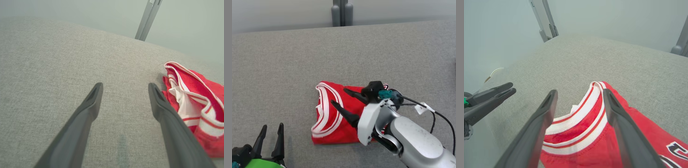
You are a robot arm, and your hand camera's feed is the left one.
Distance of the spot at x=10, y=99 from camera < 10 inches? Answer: Yes
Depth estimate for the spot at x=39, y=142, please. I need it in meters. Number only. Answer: 0.135
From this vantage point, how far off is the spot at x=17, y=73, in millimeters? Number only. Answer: 187
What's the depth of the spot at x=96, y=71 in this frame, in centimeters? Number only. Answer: 22.3
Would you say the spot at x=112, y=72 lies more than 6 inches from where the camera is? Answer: Yes
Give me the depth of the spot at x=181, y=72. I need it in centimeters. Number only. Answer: 21.1
